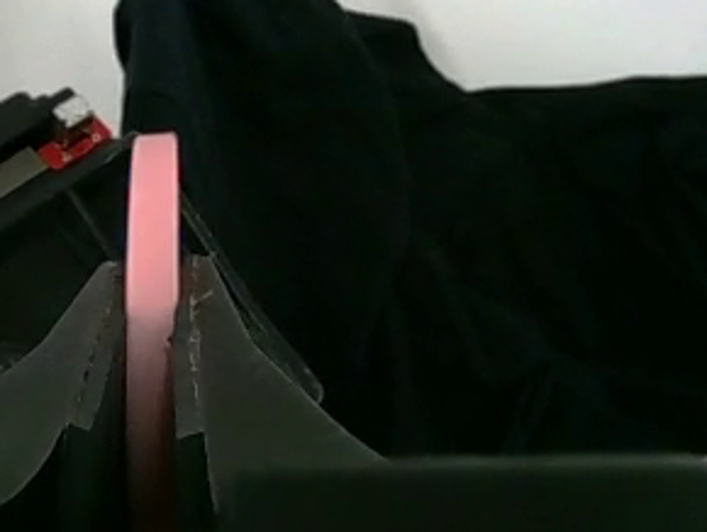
### Depth to the surface at (x=40, y=355), please. Round it.
~0.10m.

### For the surface at (x=427, y=255) and the surface at (x=196, y=267), whose distance to the camera is larger?
The surface at (x=427, y=255).

### Okay, the surface at (x=574, y=420) versus the surface at (x=186, y=411): which one's closer to the camera?
The surface at (x=186, y=411).

### i need the depth for the surface at (x=369, y=30)
Round it.
~0.58m.

### i need the depth for the surface at (x=686, y=235)
Round it.
~0.53m.

### how far the surface at (x=196, y=267) from the surface at (x=369, y=30)
Round it.
~0.47m.

